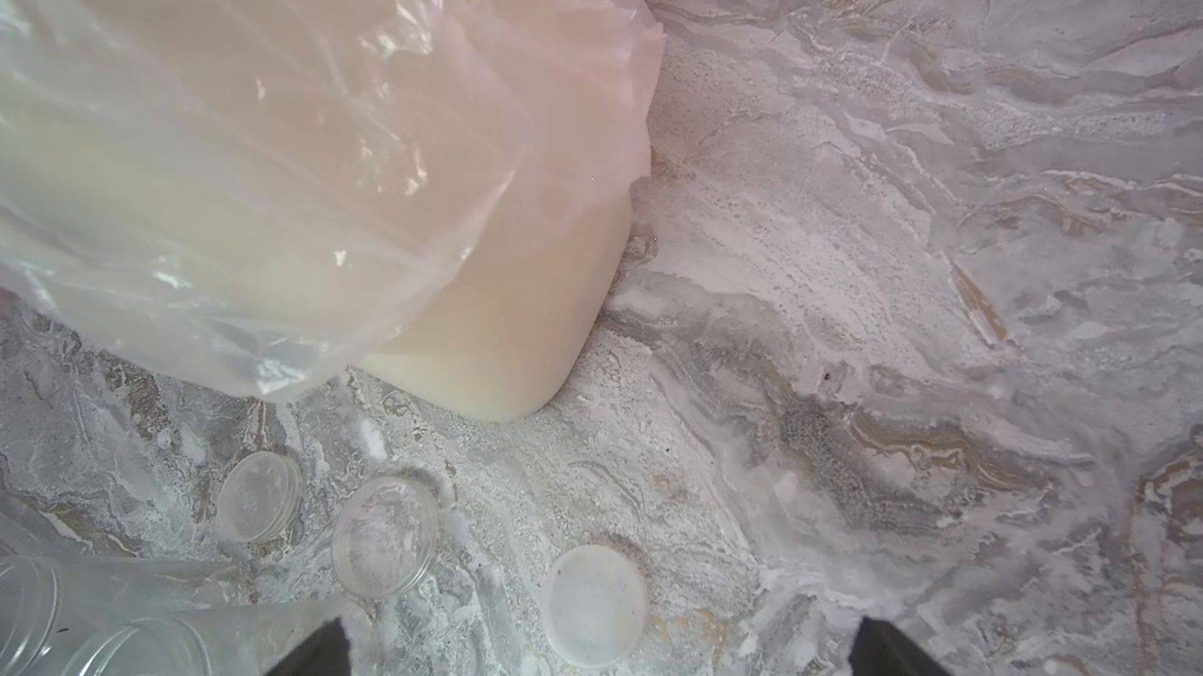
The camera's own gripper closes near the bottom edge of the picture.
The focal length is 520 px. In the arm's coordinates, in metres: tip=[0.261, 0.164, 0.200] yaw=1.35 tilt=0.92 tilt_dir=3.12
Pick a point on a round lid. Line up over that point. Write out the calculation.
Round lid: at (597, 607)
Spot straight below the gripper: (690, 633)
Error right in the picture ≈ -0.049 m
Error up in the picture ≈ 0.011 m
Picture right, in the arm's axes = (cos(yaw), sin(yaw)) = (cos(1.35), sin(1.35)) = (0.219, 0.976)
Picture up, in the arm's axes = (-sin(yaw), cos(yaw)) = (-0.976, 0.219)
Move = error right × picture right + error up × picture up = -0.049 × (0.219, 0.976) + 0.011 × (-0.976, 0.219) = (-0.021, -0.045) m
Goal = tip + move = (0.261, 0.164) + (-0.021, -0.045) = (0.240, 0.119) m
Length of the move = √((-0.021)² + (-0.045)²) = 0.050 m
Lined up before the move (within 0.02 m)? 0.050 ≥ 0.02, so no
